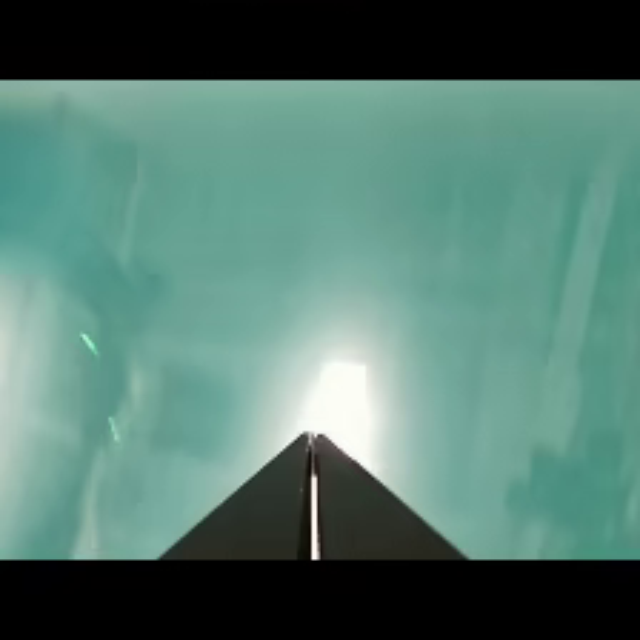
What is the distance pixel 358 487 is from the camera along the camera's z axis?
0.441 ft

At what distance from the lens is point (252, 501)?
126mm

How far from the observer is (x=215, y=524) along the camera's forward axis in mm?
117

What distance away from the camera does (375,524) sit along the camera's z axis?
0.384 feet

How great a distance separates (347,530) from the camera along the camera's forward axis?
124 mm
